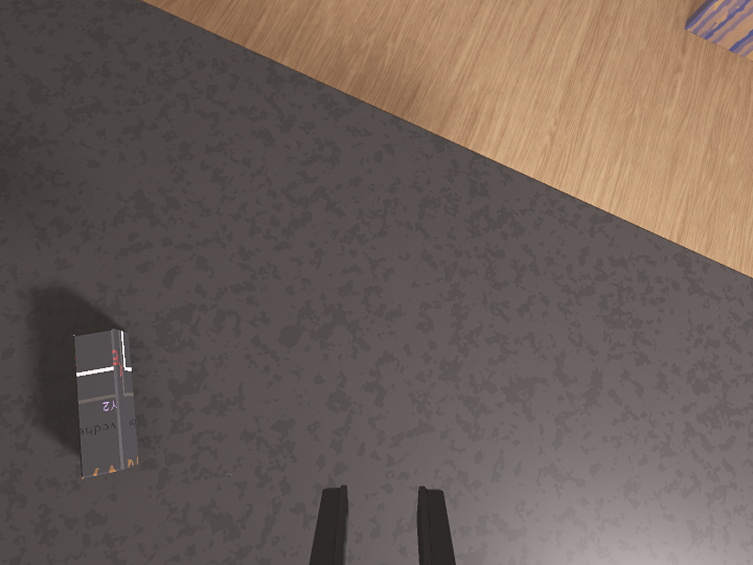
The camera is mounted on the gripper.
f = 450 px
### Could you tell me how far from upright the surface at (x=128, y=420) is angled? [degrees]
0 deg.

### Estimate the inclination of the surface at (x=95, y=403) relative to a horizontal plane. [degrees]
0 deg.

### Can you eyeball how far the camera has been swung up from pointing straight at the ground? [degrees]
15 deg.

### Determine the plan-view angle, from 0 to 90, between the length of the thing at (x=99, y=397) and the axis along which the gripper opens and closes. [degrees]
78 deg.

